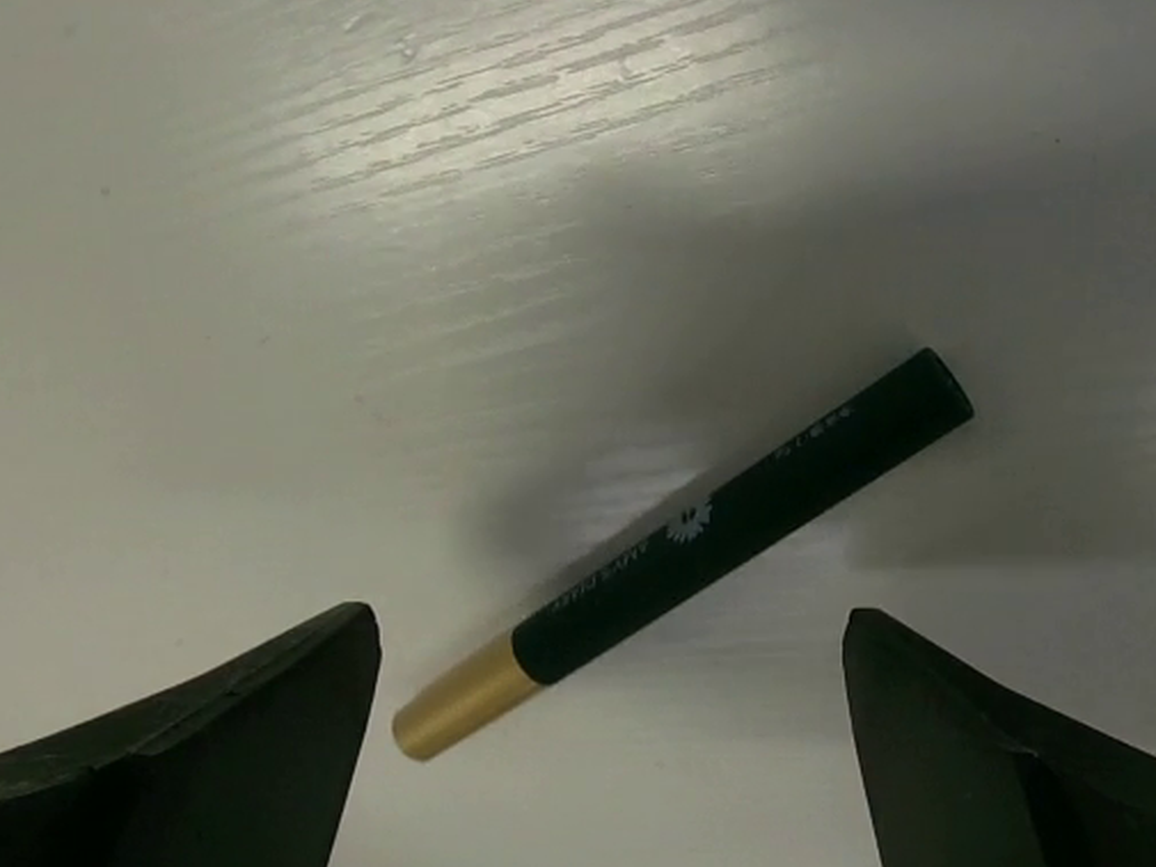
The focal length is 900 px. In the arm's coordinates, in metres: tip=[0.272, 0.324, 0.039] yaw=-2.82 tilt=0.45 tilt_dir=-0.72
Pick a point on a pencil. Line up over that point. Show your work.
Pencil: pixel (681, 554)
Where the gripper would land: (626, 590)
Offset right in the image ≈ 0.009 m
Offset up in the image ≈ 0.008 m
Image right, in the arm's axes = (cos(yaw), sin(yaw)) = (cos(-2.82), sin(-2.82)) = (-0.949, -0.316)
Image up, in the arm's axes = (-sin(yaw), cos(yaw)) = (0.316, -0.949)
Move = offset right × image right + offset up × image up = 0.009 × (-0.949, -0.316) + 0.008 × (0.316, -0.949) = (-0.006, -0.010) m
Goal = tip + move = (0.272, 0.324) + (-0.006, -0.010) = (0.266, 0.314) m
Distance to move = √((-0.006)² + (-0.010)²) = 0.012 m
Lined up to begin with (within 0.02 m)? 0.012 < 0.02, so yes
